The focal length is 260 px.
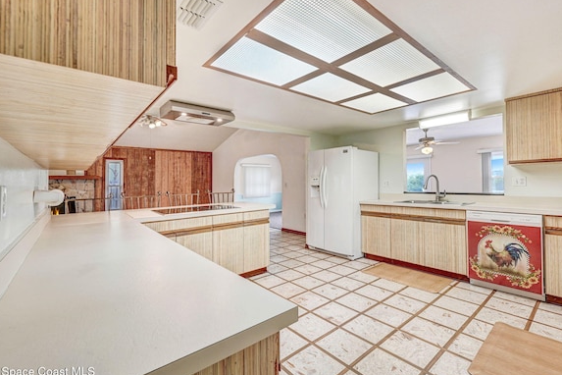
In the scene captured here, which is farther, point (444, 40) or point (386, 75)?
point (386, 75)

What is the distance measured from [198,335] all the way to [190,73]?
210 centimetres

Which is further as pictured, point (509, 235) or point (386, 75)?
point (509, 235)

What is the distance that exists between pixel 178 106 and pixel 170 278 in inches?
98.8

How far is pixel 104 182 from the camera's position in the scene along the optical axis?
6519mm

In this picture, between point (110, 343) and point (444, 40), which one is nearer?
point (110, 343)

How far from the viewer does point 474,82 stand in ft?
7.89

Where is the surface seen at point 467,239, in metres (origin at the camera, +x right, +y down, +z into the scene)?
(2.10, 0.58, 2.96)

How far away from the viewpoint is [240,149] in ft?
23.9

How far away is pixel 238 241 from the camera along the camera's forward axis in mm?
3050

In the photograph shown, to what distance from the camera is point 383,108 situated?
10.3ft

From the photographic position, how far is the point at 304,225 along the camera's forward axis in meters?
5.61

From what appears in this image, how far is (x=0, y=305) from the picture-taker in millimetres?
622

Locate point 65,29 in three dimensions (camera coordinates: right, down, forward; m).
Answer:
(-0.32, -0.23, 0.37)

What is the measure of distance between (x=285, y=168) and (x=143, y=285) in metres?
5.33

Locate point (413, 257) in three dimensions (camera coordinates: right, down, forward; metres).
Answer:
(1.72, 0.91, 3.41)

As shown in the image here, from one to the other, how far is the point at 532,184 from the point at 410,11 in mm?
2810

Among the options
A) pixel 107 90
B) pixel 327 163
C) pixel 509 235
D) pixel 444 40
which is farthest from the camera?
pixel 327 163

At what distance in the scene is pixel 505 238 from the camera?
272 centimetres

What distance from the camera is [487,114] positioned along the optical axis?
10.6 feet

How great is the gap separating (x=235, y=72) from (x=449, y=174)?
7386 mm

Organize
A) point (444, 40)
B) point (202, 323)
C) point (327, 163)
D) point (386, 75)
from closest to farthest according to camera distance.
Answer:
point (202, 323) < point (444, 40) < point (386, 75) < point (327, 163)

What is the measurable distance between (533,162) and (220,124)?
360 cm
